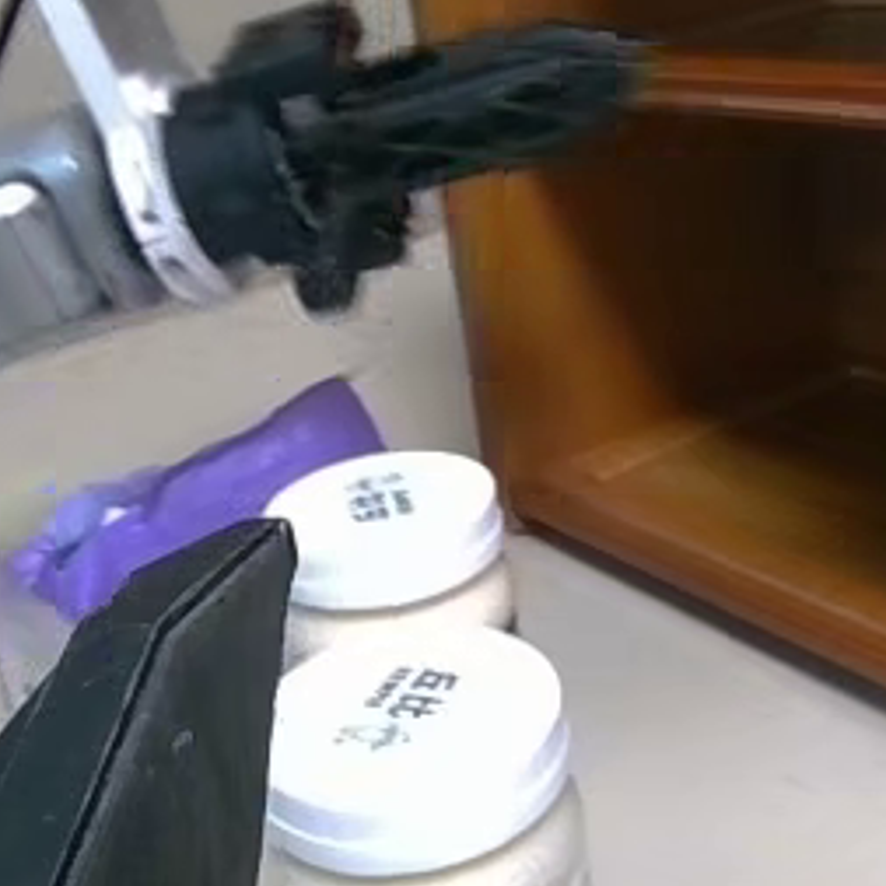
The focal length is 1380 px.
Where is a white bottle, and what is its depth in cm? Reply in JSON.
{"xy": [421, 789], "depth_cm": 20.0}
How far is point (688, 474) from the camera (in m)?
0.47
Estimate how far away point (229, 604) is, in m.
0.10
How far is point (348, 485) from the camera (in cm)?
30.1
